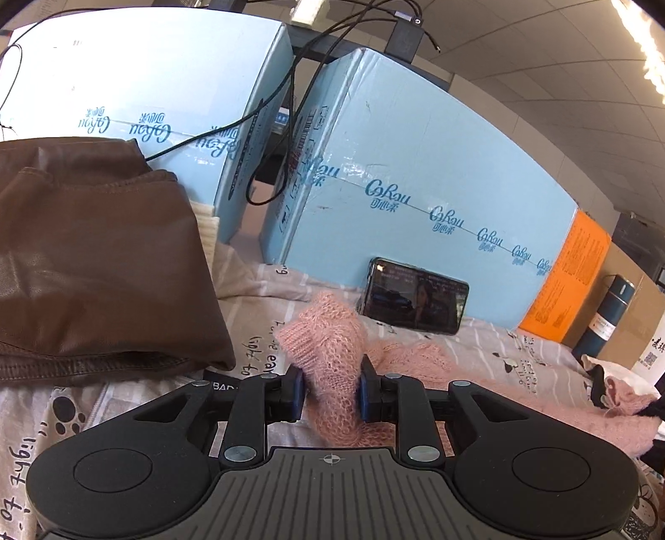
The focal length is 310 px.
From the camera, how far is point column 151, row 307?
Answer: From the lens, point column 151, row 307 is about 14.5 cm away.
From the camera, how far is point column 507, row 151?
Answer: From the lens, point column 507, row 151 is about 33.8 cm away.
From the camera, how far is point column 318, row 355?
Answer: From the lens, point column 318, row 355 is about 12.5 cm away.
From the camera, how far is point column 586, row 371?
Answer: From the lens, point column 586, row 371 is about 42.9 cm away.
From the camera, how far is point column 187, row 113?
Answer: From the lens, point column 187, row 113 is about 25.9 cm away.
